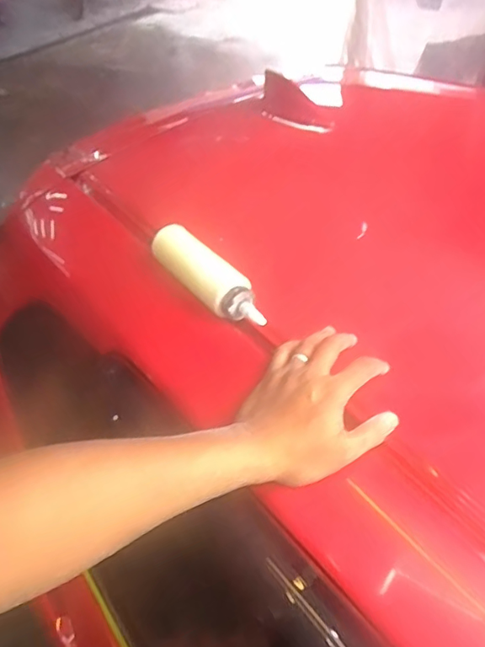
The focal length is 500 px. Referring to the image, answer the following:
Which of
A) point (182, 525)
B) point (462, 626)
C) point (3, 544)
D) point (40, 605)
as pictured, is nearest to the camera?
point (3, 544)

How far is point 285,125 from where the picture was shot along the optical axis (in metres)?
0.916

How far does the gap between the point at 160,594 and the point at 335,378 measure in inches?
39.97

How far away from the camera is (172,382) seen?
1.068 metres

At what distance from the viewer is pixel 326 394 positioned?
447 millimetres

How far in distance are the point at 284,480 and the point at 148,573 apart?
0.945 meters

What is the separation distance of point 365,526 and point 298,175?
0.701m

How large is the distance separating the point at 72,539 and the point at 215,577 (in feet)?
3.424

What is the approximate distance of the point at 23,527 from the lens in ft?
1.016

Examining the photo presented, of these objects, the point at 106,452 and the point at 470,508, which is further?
the point at 470,508

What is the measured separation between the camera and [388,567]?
439mm

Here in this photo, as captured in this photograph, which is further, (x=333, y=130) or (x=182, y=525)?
(x=182, y=525)

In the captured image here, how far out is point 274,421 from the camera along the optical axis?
44.3 cm

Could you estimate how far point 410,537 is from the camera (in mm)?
439

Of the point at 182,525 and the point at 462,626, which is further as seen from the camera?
the point at 182,525

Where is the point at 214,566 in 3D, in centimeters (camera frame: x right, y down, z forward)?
(-7.1, 60.8, 124.8)

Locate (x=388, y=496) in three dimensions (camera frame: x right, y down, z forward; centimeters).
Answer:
(13.0, 15.4, 44.4)

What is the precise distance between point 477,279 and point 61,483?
19.05 inches

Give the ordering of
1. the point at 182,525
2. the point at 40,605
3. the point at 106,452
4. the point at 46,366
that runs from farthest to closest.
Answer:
the point at 182,525 > the point at 40,605 > the point at 46,366 > the point at 106,452

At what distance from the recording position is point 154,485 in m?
0.372

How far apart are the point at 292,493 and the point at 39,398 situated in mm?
423

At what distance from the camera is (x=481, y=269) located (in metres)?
0.581

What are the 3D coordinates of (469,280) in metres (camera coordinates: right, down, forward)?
(0.261, -0.049, 0.573)
